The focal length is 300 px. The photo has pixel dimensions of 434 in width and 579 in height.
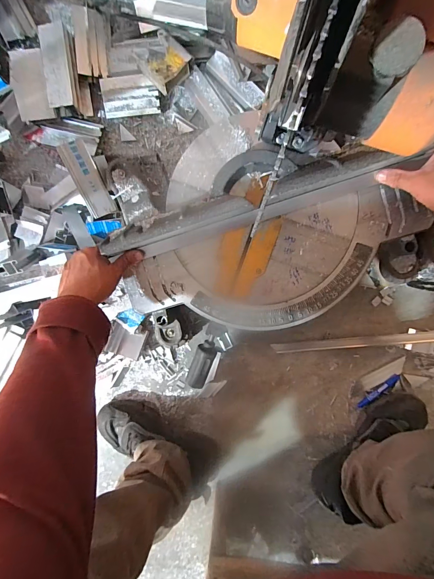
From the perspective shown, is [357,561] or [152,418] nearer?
[357,561]

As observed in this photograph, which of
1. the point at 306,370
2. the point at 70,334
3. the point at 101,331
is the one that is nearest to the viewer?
the point at 70,334

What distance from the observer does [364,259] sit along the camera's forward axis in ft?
1.490

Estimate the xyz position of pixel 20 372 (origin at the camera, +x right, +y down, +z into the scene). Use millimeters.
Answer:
(-201, 85, 303)

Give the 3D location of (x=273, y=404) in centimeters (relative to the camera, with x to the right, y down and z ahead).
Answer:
(12.1, 24.7, 63.6)

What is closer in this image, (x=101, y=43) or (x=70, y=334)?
(x=70, y=334)

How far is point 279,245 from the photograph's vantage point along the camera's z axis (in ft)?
1.516

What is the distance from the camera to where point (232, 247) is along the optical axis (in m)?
0.469

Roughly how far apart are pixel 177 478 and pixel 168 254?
0.388 metres

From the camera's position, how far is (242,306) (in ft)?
1.576

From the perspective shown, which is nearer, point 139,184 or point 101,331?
point 101,331

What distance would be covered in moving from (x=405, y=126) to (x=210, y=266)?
1.053 ft

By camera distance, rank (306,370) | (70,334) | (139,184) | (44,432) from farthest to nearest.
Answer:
1. (306,370)
2. (139,184)
3. (70,334)
4. (44,432)

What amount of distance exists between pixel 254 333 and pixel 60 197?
483 millimetres

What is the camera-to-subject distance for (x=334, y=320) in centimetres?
60.1

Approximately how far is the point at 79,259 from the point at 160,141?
0.302 metres

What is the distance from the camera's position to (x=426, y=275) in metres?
0.574

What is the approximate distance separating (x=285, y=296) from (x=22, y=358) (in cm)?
35.6

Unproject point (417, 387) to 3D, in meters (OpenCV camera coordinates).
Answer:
(0.406, 0.198, 0.599)

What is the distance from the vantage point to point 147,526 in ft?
1.450

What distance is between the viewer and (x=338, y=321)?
1.976ft

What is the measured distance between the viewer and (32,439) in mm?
256

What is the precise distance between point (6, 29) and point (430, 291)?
95.1 centimetres
